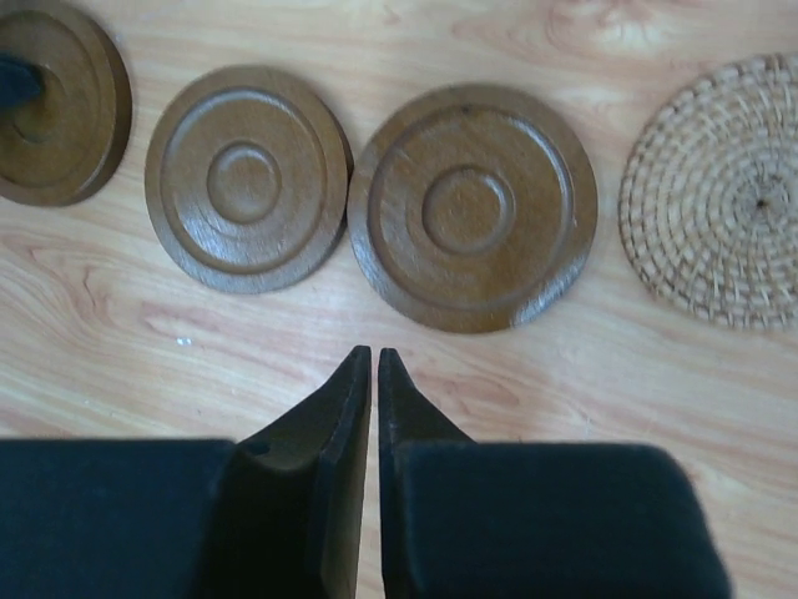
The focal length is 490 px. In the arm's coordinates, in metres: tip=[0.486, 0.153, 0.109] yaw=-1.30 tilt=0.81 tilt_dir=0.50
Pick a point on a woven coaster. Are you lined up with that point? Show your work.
Woven coaster: at (707, 205)
Spot straight below the gripper: (418, 324)
Error right in the picture ≈ 0.119 m
Error up in the picture ≈ 0.053 m
Picture right, in the arm's axes = (cos(yaw), sin(yaw)) = (cos(-1.30), sin(-1.30)) = (0.267, -0.964)
Picture up, in the arm's axes = (-sin(yaw), cos(yaw)) = (0.964, 0.267)
Move = error right × picture right + error up × picture up = 0.119 × (0.267, -0.964) + 0.053 × (0.964, 0.267) = (0.083, -0.101) m
Target = tip + move = (0.486, 0.153) + (0.083, -0.101) = (0.569, 0.052) m
Distance to move = √(0.083² + (-0.101)²) = 0.131 m
Lined up (within 0.02 m)? 0.131 ≥ 0.02, so no
